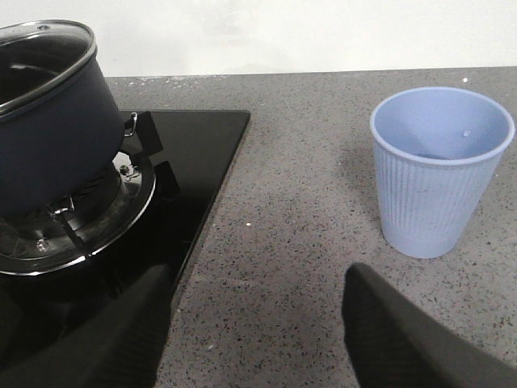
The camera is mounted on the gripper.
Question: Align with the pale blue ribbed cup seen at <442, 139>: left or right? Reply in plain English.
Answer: The side of the gripper that the pale blue ribbed cup seen at <442, 139> is on is the right.

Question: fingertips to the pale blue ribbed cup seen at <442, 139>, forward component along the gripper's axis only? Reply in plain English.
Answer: Along where the gripper points, the separation between its tips and the pale blue ribbed cup seen at <442, 139> is 18.0 centimeters.

